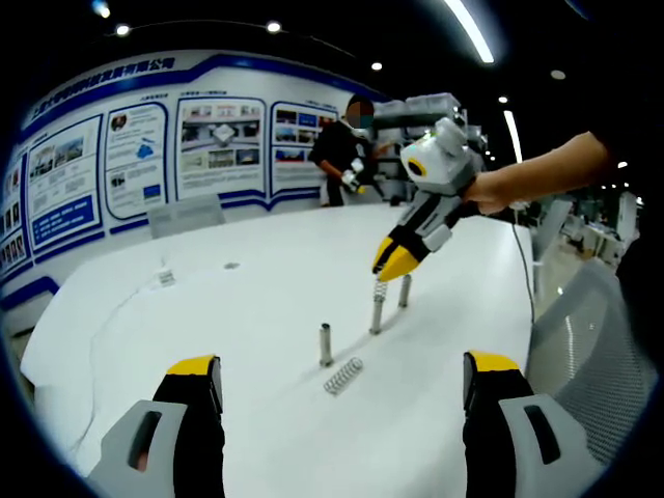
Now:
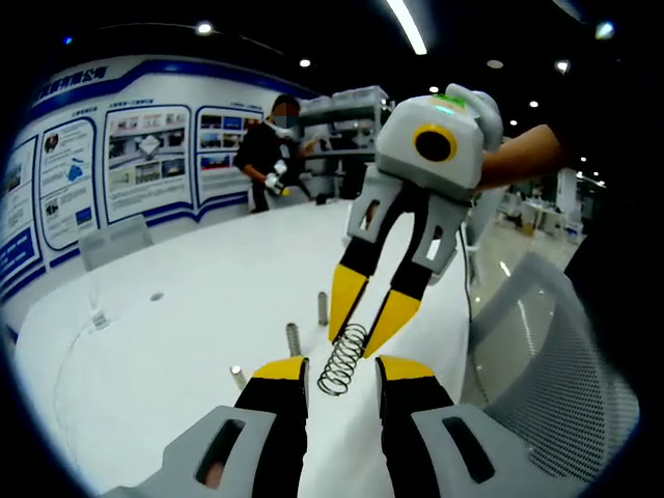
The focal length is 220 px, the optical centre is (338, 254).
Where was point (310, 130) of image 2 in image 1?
[384, 133]
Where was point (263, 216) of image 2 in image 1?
[336, 210]
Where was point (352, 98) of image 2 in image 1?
[425, 103]
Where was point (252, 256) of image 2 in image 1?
[331, 243]
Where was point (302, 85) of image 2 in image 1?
[374, 88]
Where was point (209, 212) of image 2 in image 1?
[280, 202]
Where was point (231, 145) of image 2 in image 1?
[306, 141]
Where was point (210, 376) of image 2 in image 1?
[284, 340]
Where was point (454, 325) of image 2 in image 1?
[518, 325]
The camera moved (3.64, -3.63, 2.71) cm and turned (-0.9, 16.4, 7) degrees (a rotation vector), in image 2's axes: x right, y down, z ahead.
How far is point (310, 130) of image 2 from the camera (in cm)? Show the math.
Same point in image 1: (384, 133)
Lens distortion: too large to triangulate
Depth ≈ 302.1 cm
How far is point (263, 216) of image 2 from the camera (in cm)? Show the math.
Same point in image 1: (336, 210)
Lens distortion: small
Without the rotation = (336, 210) rotated by (0.9, -16.4, -7) degrees = (265, 209)
Disparity in y = 209 - 216 = -7 px, too small to triangulate
Depth ≈ 122.6 cm
